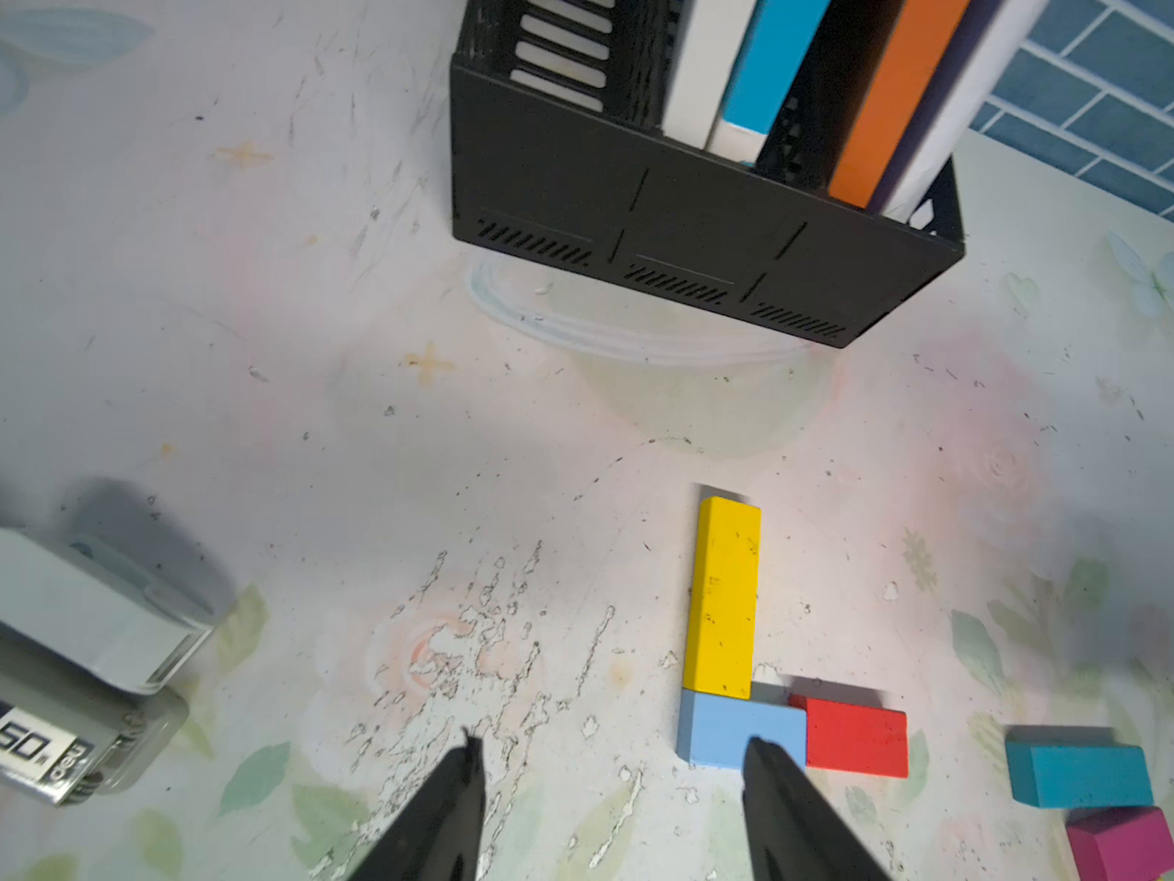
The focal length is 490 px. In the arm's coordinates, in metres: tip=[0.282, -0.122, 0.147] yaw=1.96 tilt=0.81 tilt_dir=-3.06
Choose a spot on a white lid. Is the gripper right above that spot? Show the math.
White lid: pixel (60, 606)
Where the gripper would land: (522, 673)
Error right in the picture: about -0.153 m
Error up in the picture: about 0.026 m
Picture right, in the arm's axes = (cos(yaw), sin(yaw)) = (cos(1.96), sin(1.96)) = (-0.379, 0.925)
Picture up, in the arm's axes = (-sin(yaw), cos(yaw)) = (-0.925, -0.379)
Move = error right * picture right + error up * picture up = -0.153 * (-0.379, 0.925) + 0.026 * (-0.925, -0.379) = (0.034, -0.151) m
Target = tip + move = (0.282, -0.122) + (0.034, -0.151) = (0.316, -0.273) m
Length of the move = sqrt(0.034^2 + (-0.151)^2) = 0.155 m
Lined up (within 0.02 m)? 0.155 >= 0.02, so no
